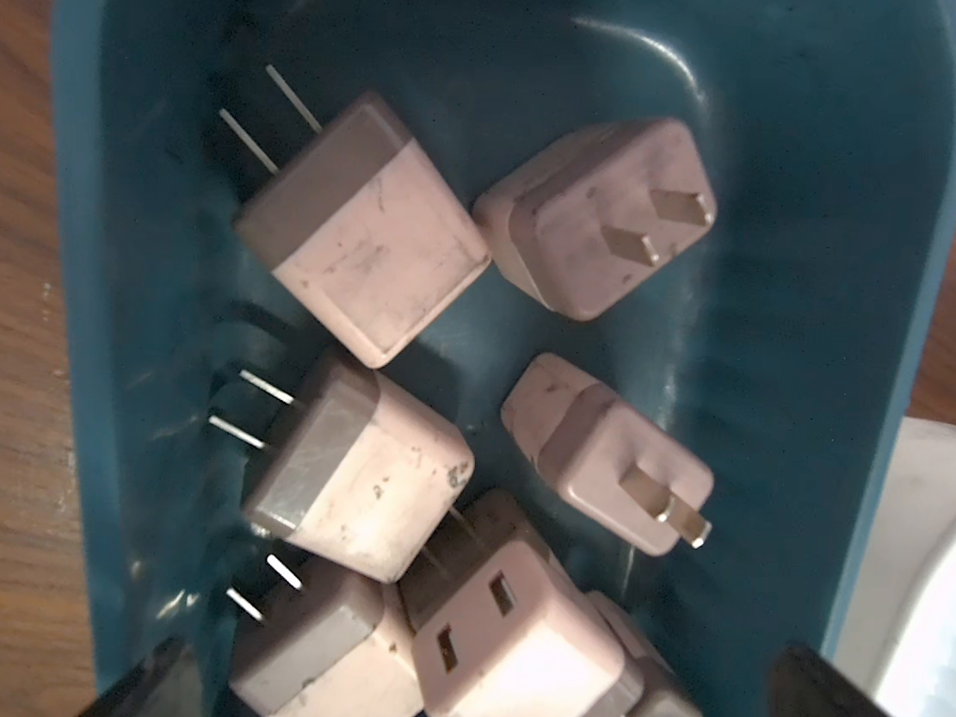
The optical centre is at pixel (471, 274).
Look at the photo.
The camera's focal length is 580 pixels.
Operator: Please provide the camera-relative position of the pinkish-tan plug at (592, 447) as an (x, y, z) triple in m, using the convention x right, y down, z forward.
Robot: (0.027, 0.032, 0.133)
